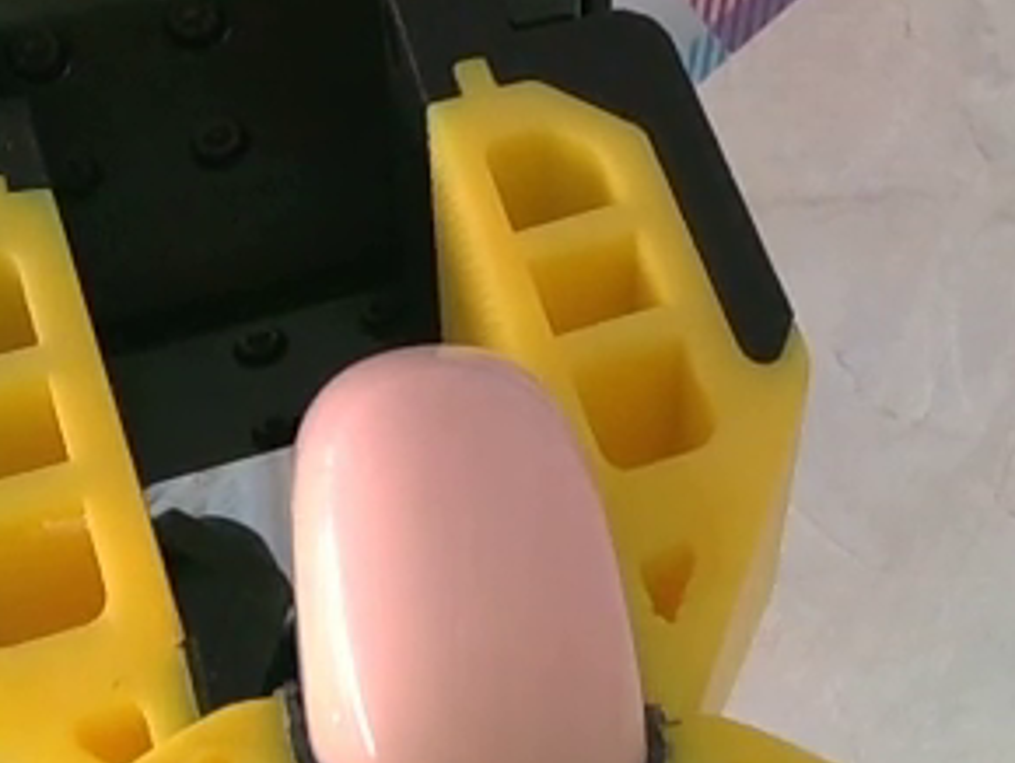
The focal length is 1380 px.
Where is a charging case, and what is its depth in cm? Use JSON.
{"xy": [460, 663], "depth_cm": 7.6}
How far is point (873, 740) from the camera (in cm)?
42.7
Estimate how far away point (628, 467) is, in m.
0.12
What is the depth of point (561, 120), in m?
0.13
